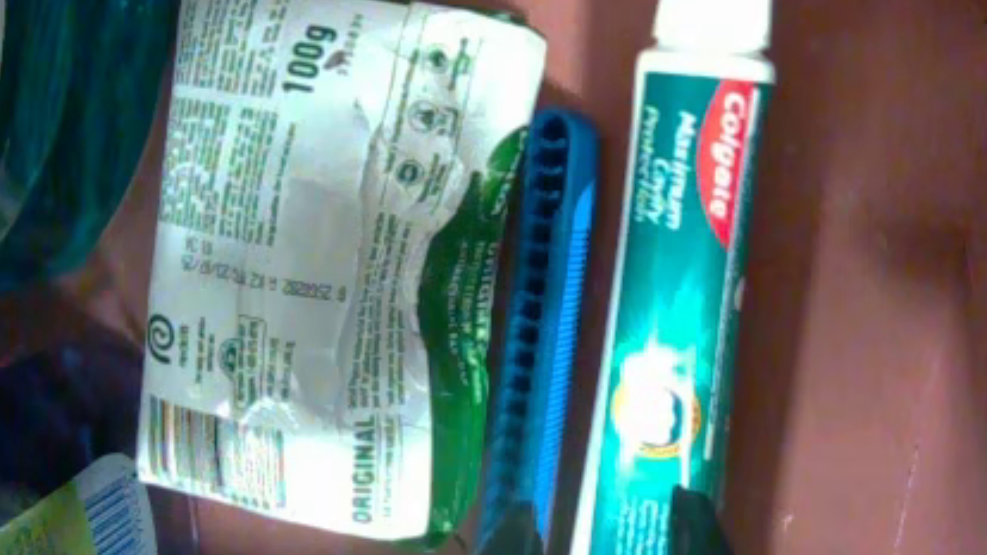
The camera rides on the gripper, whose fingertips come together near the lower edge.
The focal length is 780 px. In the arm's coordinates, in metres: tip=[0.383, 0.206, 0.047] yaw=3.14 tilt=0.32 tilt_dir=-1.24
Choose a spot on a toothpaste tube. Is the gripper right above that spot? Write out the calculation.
Toothpaste tube: at (659, 310)
Going straight down, the gripper lands at: (595, 452)
Gap right in the picture ~ 0.009 m
Gap up in the picture ~ 0.024 m
Picture right, in the arm's axes = (cos(yaw), sin(yaw)) = (cos(3.14), sin(3.14)) = (-1.000, 0.002)
Picture up, in the arm's axes = (-sin(yaw), cos(yaw)) = (-0.002, -1.000)
Move = gap right * picture right + gap up * picture up = 0.009 * (-1.000, 0.002) + 0.024 * (-0.002, -1.000) = (-0.009, -0.024) m
New position = tip + move = (0.383, 0.206) + (-0.009, -0.024) = (0.374, 0.182) m
Distance to move = sqrt((-0.009)**2 + (-0.024)**2) = 0.026 m
Lined up (within 0.02 m)? 0.026 >= 0.02, so no
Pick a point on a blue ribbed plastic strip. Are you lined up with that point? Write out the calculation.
Blue ribbed plastic strip: at (551, 287)
Going straight down, the gripper lands at: (595, 452)
Gap right in the picture ~ -0.010 m
Gap up in the picture ~ 0.024 m
Picture right, in the arm's axes = (cos(yaw), sin(yaw)) = (cos(3.14), sin(3.14)) = (-1.000, 0.002)
Picture up, in the arm's axes = (-sin(yaw), cos(yaw)) = (-0.002, -1.000)
Move = gap right * picture right + gap up * picture up = -0.010 * (-1.000, 0.002) + 0.024 * (-0.002, -1.000) = (0.010, -0.024) m
New position = tip + move = (0.383, 0.206) + (0.010, -0.024) = (0.393, 0.182) m
Distance to move = sqrt(0.010**2 + (-0.024)**2) = 0.026 m
Lined up (within 0.02 m)? 0.026 >= 0.02, so no
